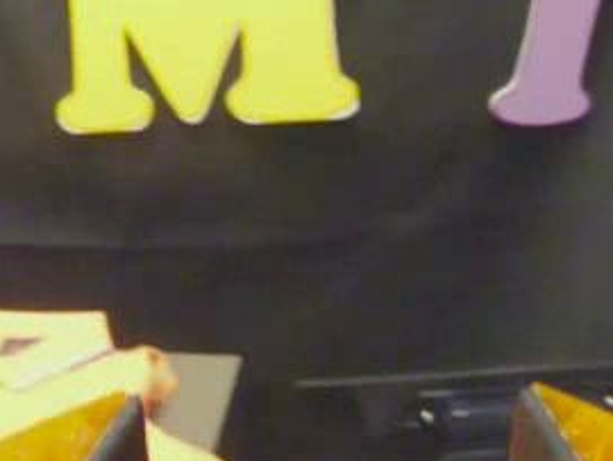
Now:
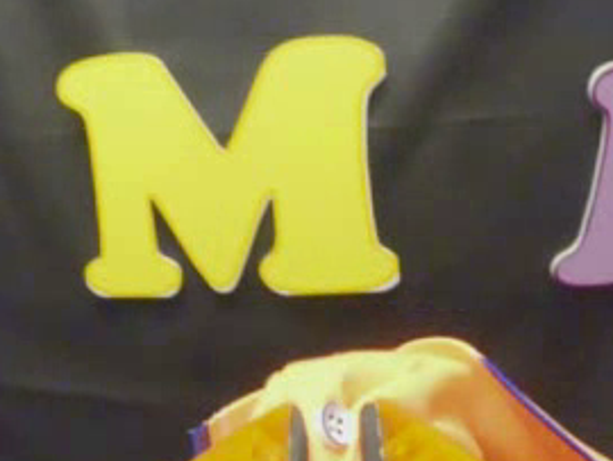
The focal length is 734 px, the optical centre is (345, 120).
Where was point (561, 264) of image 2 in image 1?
[499, 103]
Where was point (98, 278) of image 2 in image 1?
[69, 113]
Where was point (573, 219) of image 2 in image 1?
[509, 61]
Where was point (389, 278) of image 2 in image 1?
[348, 105]
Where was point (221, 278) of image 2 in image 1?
[190, 108]
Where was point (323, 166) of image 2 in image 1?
[291, 0]
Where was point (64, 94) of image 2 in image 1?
out of view
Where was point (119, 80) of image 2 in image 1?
out of view
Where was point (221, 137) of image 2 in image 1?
out of view
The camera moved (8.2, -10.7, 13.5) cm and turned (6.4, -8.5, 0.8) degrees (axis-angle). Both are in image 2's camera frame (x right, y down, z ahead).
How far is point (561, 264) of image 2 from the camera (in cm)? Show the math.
Match in image 1: (499, 103)
Lens distortion: too large to triangulate
Depth: about 72.2 cm
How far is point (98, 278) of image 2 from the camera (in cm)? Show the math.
Match in image 1: (69, 113)
Lens distortion: too large to triangulate
Depth: about 78.3 cm
